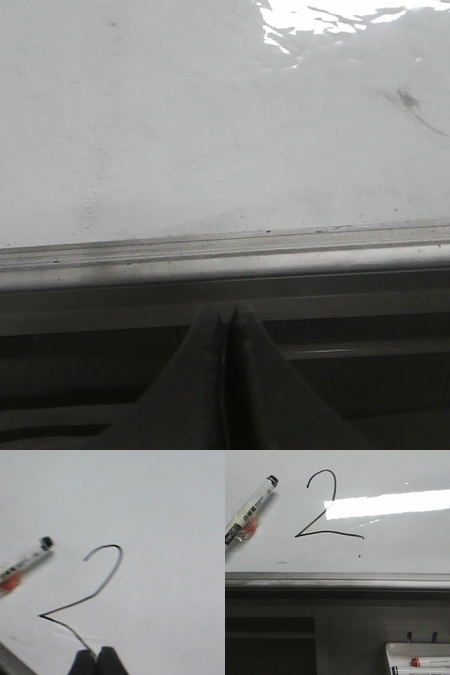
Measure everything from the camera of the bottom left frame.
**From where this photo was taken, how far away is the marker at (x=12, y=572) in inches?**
I'd estimate 15.9in.

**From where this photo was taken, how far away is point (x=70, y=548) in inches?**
I'd estimate 15.6in.

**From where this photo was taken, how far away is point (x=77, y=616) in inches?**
I'd estimate 14.2in.

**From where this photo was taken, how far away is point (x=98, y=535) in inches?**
I'd estimate 15.3in.

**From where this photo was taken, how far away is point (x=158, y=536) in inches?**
I'd estimate 13.9in.

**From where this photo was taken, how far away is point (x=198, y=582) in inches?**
I'd estimate 12.5in.

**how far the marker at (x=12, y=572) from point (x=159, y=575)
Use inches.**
6.7in

